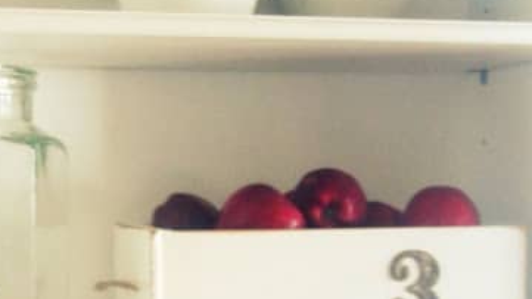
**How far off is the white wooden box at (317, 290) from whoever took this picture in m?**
1.59

